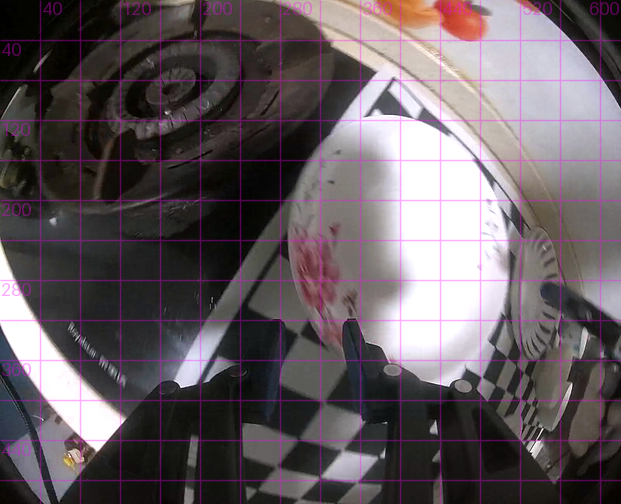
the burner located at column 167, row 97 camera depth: 4.7 inches.
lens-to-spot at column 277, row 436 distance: 5.6 inches.
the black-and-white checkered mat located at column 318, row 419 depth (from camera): 6.0 inches.
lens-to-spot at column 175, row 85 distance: 4.8 inches.
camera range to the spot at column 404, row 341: 6.3 inches.
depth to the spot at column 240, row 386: 2.7 inches.
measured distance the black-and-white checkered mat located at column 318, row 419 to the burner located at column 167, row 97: 10.6 inches.
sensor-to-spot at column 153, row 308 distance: 5.0 inches.
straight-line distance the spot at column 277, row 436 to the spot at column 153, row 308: 5.1 inches.
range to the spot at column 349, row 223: 6.4 inches.
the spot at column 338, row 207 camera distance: 6.2 inches.
